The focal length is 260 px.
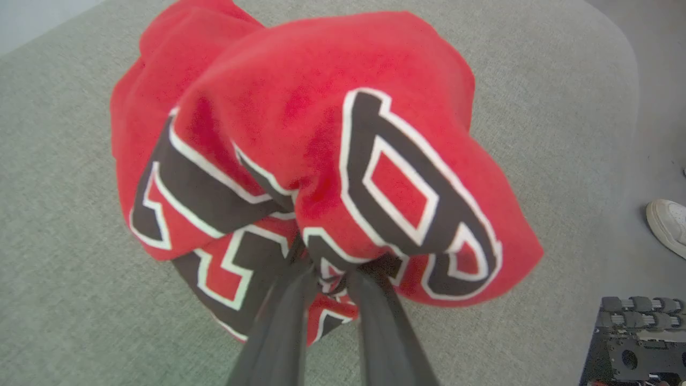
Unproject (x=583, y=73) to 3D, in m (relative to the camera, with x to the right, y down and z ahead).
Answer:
(0.245, -0.115, 0.257)

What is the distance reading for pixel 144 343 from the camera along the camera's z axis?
109 millimetres

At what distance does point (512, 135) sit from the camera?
0.199 m

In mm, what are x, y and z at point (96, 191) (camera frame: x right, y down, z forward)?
(-130, 2, 137)

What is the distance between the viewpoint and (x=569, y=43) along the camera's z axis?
275 millimetres

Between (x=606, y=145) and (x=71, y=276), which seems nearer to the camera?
(x=71, y=276)

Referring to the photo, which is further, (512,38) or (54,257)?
(512,38)

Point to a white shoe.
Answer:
(666,222)

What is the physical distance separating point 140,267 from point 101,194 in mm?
49

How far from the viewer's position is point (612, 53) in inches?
11.41

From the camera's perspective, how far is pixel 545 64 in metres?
0.248

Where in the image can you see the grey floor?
(656, 134)

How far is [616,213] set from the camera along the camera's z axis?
19.8 cm

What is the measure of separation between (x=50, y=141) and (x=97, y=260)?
3.55 inches

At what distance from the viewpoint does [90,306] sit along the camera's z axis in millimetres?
112

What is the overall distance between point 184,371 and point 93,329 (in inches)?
1.74

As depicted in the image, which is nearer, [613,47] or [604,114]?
[604,114]

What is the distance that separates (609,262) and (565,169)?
0.073m

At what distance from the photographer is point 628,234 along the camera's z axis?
7.56 inches
